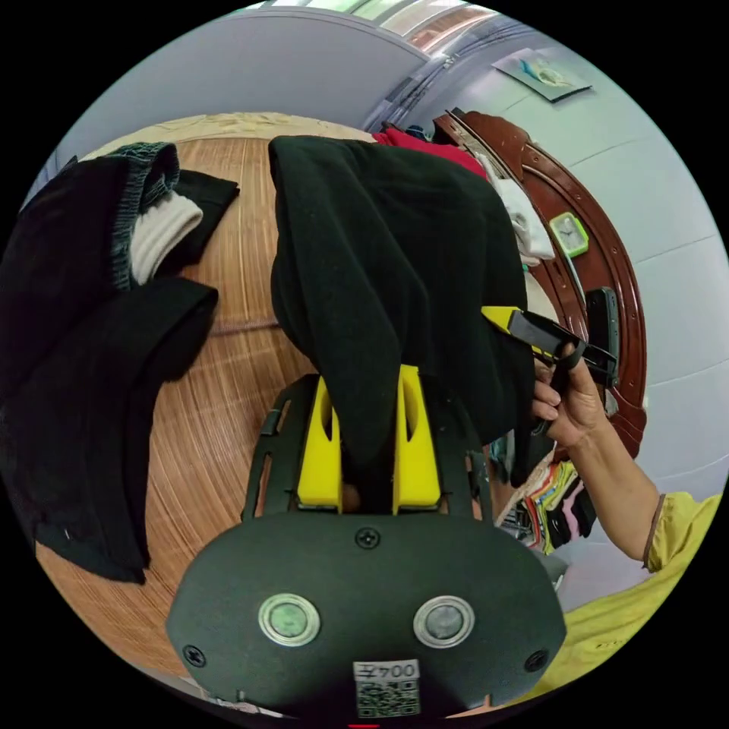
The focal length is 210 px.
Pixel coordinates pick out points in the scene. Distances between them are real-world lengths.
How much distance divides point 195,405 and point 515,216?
0.791m

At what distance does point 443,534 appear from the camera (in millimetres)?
47

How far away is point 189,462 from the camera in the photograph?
211 millimetres

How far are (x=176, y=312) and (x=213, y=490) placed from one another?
0.769 ft

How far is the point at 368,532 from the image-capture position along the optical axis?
4.9 cm

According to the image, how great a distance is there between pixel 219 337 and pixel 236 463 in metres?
0.176

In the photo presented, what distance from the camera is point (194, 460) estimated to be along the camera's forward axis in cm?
21.6

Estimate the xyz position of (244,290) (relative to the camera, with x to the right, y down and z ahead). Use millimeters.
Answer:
(-186, -124, 285)

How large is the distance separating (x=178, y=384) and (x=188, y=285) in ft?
0.432

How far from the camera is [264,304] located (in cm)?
29.9

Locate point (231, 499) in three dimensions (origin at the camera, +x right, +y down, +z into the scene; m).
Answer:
(-0.186, 0.175, 0.229)

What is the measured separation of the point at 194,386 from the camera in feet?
0.768

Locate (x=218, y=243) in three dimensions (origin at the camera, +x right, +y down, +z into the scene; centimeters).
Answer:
(-24.7, -21.4, 27.0)

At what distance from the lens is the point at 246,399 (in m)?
0.269

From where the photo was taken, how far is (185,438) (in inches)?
8.48

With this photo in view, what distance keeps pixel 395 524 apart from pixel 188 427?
0.298 m

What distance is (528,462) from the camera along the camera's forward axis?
0.442 m
